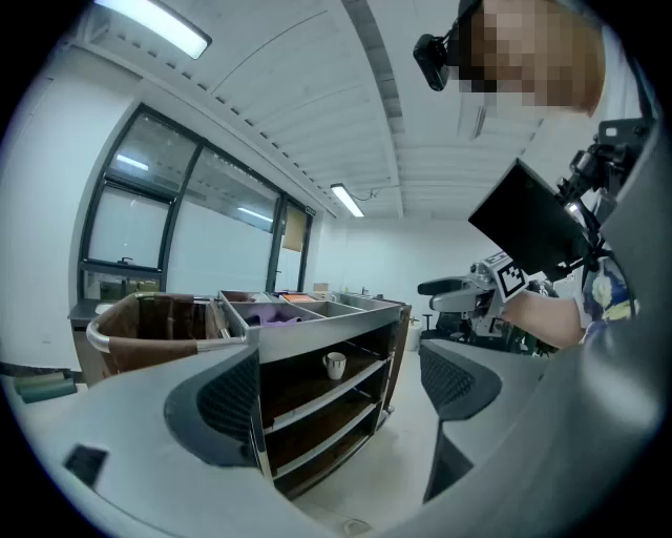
What is the true 3D distance from point column 414, row 163 to point column 456, row 174? Answer: Approximately 72 centimetres.
Tell me which of the white cup and point column 400, row 310 sits nearer to the lens. If something is missing from the image, reply not visible. Answer: The white cup.
Point column 389, row 174 or point column 239, row 309, farther from camera? Answer: Point column 389, row 174.
